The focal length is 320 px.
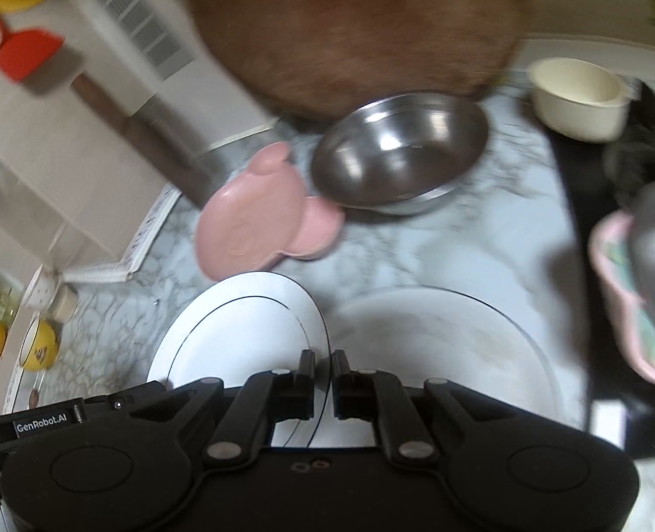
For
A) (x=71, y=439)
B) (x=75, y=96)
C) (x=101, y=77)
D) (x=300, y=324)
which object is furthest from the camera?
(x=101, y=77)

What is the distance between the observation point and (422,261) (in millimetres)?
270

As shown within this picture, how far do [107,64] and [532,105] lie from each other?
23.00 inches

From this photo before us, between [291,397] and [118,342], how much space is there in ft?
1.483

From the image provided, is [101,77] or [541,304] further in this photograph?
[101,77]

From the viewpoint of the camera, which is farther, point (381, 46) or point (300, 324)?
point (381, 46)

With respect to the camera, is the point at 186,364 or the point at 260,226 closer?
the point at 186,364

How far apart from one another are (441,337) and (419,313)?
0.023 meters

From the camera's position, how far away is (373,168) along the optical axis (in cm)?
35.2

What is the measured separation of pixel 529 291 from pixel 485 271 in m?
0.040

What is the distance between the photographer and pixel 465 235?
0.265 metres

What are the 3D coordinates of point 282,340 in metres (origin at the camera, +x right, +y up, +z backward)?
(-0.025, -0.042, -0.180)

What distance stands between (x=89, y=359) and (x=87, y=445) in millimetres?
554

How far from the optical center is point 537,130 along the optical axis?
28.9cm

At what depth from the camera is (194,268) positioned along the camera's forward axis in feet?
1.367

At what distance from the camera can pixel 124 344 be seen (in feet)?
1.331

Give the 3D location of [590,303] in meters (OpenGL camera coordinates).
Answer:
(0.189, -0.024, -0.176)

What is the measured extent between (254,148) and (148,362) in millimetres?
344

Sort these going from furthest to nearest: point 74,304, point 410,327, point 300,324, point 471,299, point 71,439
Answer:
point 74,304, point 410,327, point 471,299, point 300,324, point 71,439

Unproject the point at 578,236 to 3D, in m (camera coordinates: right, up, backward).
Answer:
(0.205, 0.027, -0.208)

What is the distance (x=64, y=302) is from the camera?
56.3cm

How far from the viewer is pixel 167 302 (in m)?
0.404

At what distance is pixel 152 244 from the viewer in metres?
0.412
